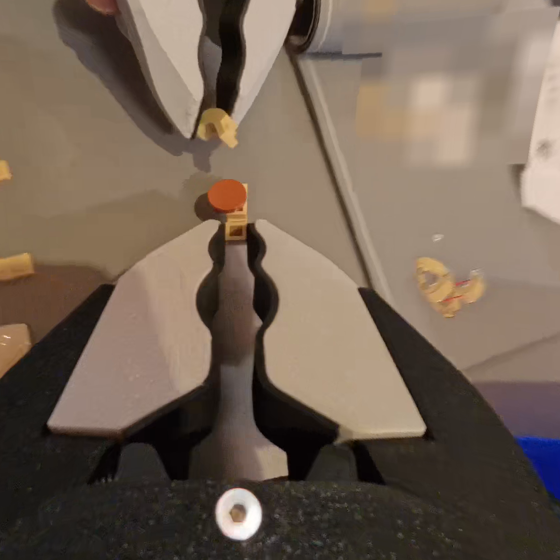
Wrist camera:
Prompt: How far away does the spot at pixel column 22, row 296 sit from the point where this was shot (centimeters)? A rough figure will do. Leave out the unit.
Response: 13

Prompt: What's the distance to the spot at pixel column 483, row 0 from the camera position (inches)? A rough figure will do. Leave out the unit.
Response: 9

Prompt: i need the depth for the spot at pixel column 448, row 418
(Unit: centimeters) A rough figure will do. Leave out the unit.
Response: 7

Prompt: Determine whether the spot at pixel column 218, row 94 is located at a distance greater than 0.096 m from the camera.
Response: yes

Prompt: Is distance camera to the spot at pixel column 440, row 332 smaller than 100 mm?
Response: no

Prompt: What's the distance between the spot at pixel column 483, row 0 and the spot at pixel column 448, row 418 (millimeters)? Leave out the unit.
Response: 257

